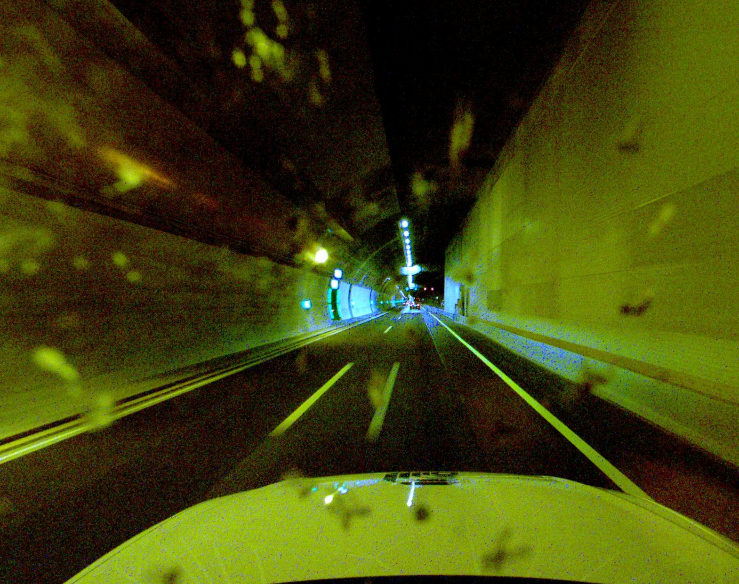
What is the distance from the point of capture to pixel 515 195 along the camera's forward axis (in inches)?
681

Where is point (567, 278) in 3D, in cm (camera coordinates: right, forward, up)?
(496, 1091, 33)

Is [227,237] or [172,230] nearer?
[172,230]

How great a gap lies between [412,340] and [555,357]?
9.35 m

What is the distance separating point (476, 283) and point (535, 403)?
73.5 feet

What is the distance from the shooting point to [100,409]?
7054 mm

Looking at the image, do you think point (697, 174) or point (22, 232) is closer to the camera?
point (697, 174)

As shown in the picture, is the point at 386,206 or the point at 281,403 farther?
the point at 386,206

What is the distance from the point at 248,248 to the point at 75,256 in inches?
281

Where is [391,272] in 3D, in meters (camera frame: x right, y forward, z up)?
(3.77, 69.14, 2.92)

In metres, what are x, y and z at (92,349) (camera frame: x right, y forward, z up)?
(-4.66, 8.33, -0.98)

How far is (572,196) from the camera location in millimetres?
10550

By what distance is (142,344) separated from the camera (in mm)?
9782

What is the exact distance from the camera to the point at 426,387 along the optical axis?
7986 millimetres

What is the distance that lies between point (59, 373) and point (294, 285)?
1407 centimetres

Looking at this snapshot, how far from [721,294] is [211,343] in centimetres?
1141

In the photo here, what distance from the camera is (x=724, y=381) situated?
5.06m

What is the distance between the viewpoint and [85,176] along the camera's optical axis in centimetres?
782

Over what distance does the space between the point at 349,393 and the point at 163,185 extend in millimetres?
5724

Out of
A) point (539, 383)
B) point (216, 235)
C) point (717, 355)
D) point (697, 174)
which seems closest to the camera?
point (717, 355)

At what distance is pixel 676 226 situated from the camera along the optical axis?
6.16m

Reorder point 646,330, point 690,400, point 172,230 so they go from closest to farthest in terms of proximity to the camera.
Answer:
point 690,400 → point 646,330 → point 172,230

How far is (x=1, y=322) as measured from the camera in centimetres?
676
